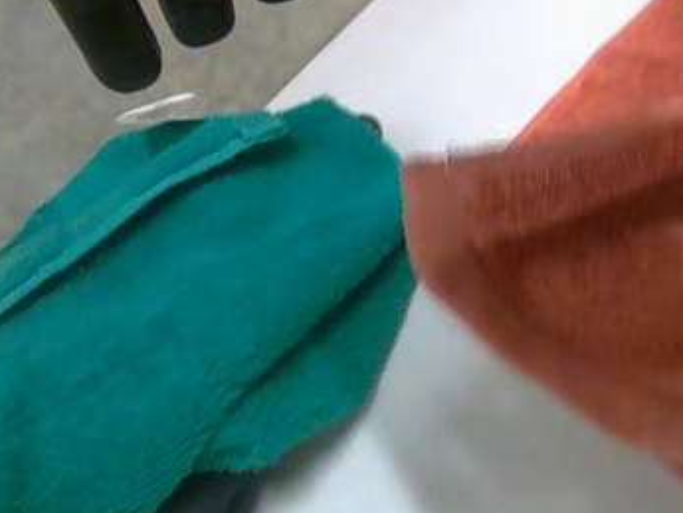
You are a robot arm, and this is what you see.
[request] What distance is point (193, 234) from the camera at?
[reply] 313 mm.
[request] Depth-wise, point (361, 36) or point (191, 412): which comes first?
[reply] Point (191, 412).
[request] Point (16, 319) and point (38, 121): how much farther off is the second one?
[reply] 314 mm.
